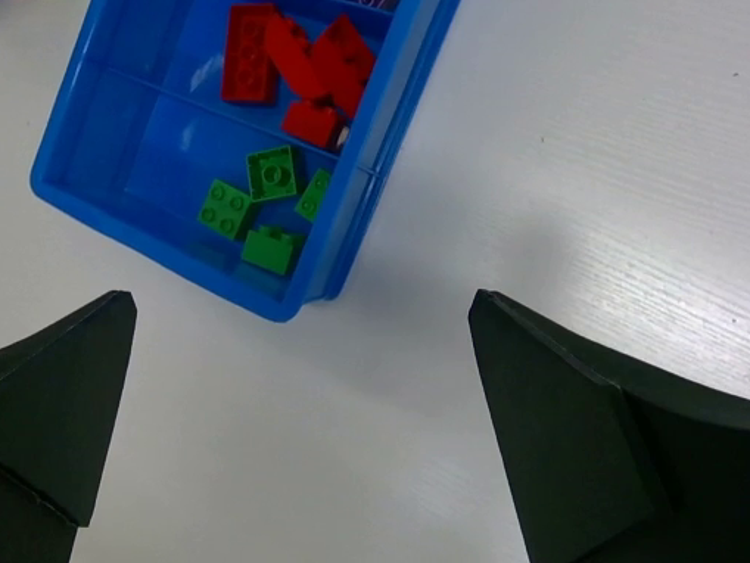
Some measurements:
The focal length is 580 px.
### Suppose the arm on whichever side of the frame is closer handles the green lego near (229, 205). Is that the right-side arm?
No.

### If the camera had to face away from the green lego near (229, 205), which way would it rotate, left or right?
Right.

